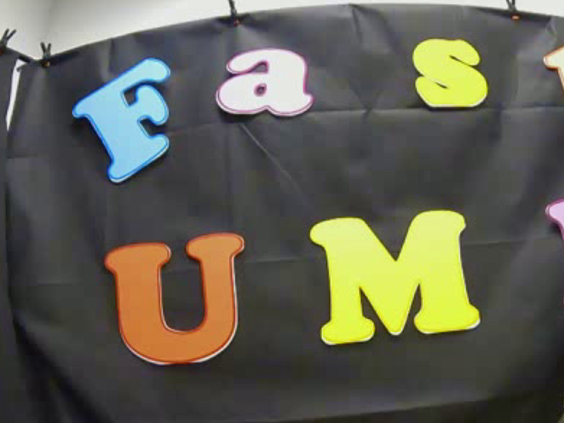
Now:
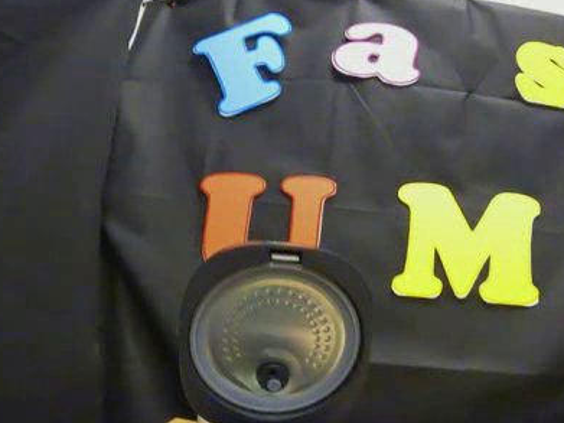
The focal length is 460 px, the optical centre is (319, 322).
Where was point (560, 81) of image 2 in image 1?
[464, 78]
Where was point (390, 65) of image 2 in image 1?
[279, 95]
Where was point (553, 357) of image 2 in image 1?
[505, 376]
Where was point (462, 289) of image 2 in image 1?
[396, 324]
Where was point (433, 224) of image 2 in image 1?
[353, 261]
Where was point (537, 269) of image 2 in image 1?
[472, 286]
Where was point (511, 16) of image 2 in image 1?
[401, 16]
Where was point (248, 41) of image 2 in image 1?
[127, 94]
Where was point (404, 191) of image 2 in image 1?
[316, 231]
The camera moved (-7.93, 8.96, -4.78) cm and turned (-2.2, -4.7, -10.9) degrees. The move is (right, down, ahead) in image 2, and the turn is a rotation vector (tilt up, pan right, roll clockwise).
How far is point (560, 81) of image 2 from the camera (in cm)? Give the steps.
Same point in image 1: (464, 78)
Lens distortion: too large to triangulate
Estimated depth ≈ 88.6 cm
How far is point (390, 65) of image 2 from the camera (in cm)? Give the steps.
Same point in image 1: (279, 95)
Lens distortion: too large to triangulate
Estimated depth ≈ 95.1 cm
